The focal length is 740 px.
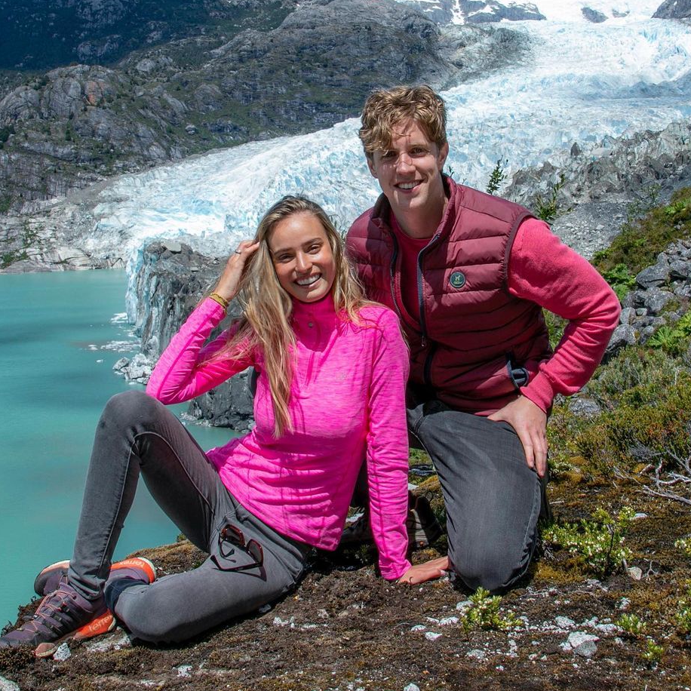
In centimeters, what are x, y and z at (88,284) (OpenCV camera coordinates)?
(-1070, -253, 3086)

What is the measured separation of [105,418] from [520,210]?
1523 mm

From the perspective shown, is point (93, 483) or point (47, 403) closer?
point (93, 483)

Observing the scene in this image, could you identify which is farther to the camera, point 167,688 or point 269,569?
point 269,569

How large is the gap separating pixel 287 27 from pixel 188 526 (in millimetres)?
75783

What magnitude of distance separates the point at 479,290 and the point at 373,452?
0.68 meters

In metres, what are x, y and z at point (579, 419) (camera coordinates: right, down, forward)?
(1.47, 0.46, 4.64)

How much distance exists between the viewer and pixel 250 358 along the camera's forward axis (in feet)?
8.48

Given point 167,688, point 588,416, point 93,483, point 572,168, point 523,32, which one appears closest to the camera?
point 167,688

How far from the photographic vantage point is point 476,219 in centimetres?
253

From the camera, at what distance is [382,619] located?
87.7 inches

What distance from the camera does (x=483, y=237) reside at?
2536 millimetres

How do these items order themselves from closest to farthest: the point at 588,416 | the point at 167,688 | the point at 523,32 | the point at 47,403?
the point at 167,688 → the point at 588,416 → the point at 47,403 → the point at 523,32

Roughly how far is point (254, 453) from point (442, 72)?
155 ft

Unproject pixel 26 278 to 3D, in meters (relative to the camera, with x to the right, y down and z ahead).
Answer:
(-15.20, -3.17, 35.23)

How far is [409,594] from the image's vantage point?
2.38 m

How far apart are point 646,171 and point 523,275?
1278cm

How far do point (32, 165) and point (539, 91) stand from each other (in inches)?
1582

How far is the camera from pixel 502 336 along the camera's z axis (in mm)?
2716

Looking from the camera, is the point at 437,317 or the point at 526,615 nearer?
the point at 526,615

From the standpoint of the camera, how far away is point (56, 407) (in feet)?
41.5

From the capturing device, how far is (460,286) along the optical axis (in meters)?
2.59

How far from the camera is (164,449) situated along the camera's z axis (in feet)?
7.68
